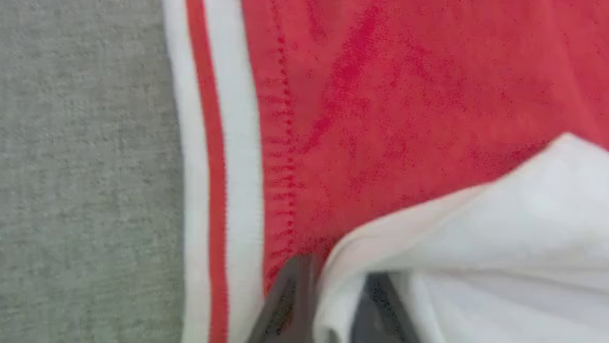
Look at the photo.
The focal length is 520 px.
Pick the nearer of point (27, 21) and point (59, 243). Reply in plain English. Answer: The nearer to the camera, of point (27, 21) and point (59, 243), is point (59, 243).
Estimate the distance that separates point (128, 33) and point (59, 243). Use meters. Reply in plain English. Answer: distance from point (128, 33) to point (59, 243) is roughly 0.049 m
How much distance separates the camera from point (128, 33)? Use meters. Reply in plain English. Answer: Relative to the camera, point (128, 33) sits at a depth of 0.117 m.
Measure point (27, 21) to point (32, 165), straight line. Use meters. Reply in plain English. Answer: Point (27, 21) and point (32, 165) are 0.037 m apart.
